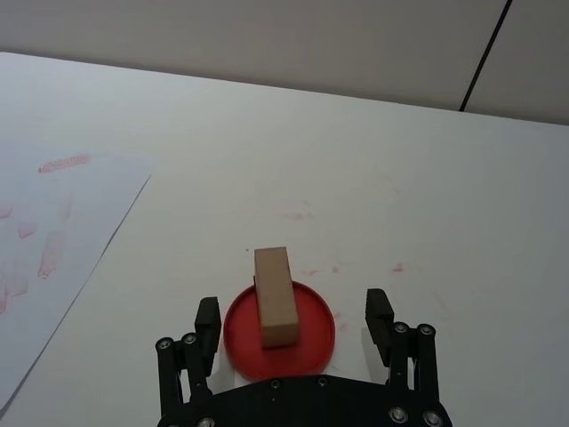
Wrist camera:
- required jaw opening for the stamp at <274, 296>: 1.9 centimetres
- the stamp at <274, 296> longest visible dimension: 5.5 centimetres
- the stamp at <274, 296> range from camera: 18.5 centimetres
